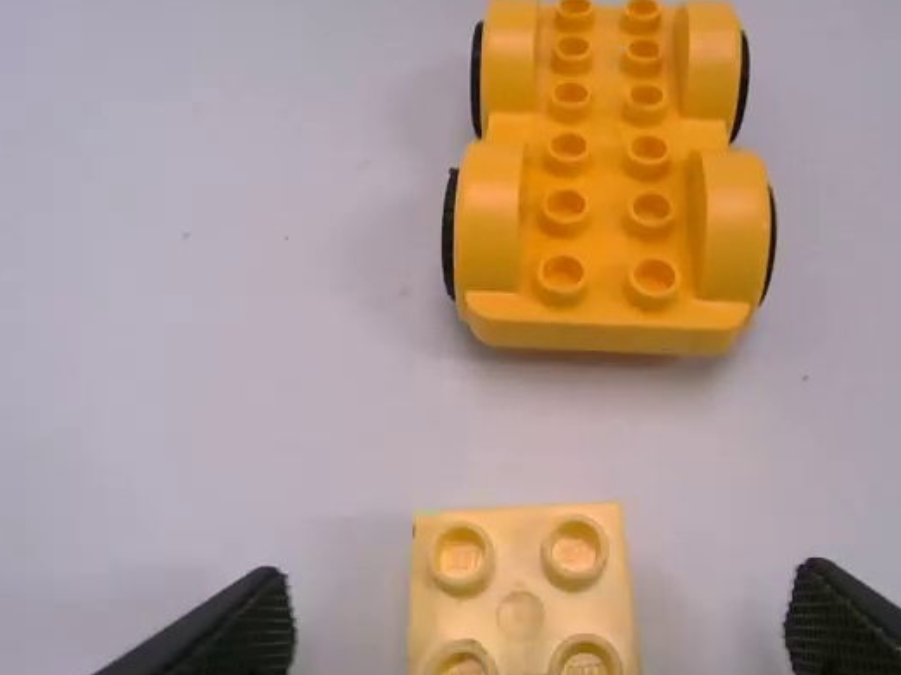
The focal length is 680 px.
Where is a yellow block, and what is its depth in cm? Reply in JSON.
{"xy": [525, 670], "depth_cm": 9.0}
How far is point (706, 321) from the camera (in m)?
0.119
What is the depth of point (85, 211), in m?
0.159
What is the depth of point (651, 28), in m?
0.151
